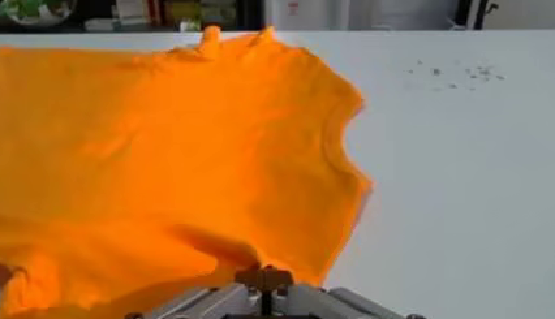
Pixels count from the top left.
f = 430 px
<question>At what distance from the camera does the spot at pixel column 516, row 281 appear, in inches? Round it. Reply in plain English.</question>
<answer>Relative to the camera, the spot at pixel column 516, row 281 sits at a depth of 11 inches.</answer>
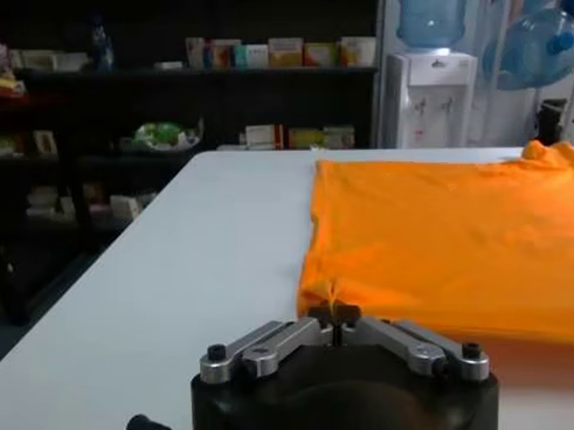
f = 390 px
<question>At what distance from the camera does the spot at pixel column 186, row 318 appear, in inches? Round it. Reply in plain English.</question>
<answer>Relative to the camera, the spot at pixel column 186, row 318 sits at a depth of 12 inches.</answer>
